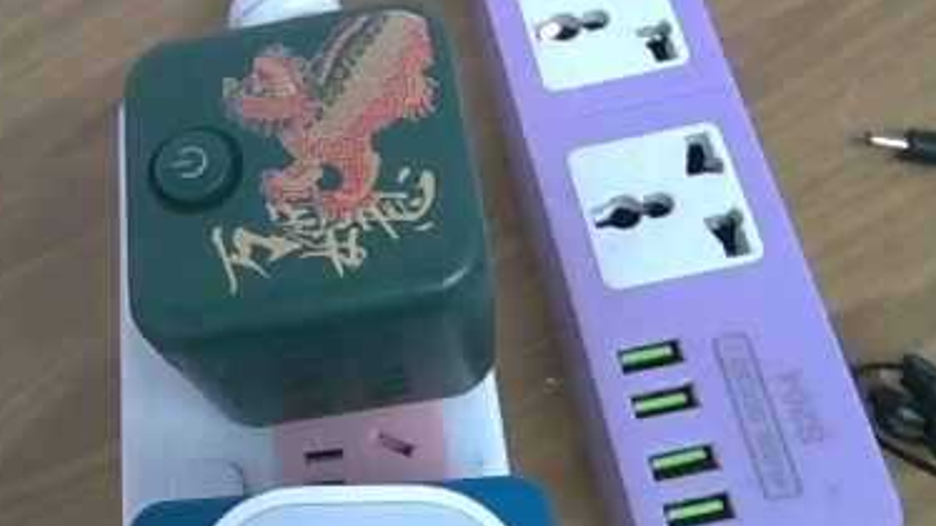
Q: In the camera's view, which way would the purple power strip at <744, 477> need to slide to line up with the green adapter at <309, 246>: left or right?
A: left
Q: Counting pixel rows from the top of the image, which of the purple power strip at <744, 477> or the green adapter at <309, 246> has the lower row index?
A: the green adapter
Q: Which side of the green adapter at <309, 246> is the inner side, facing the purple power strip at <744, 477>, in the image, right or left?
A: right
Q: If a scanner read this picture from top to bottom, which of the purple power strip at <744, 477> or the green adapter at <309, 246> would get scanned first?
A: the green adapter
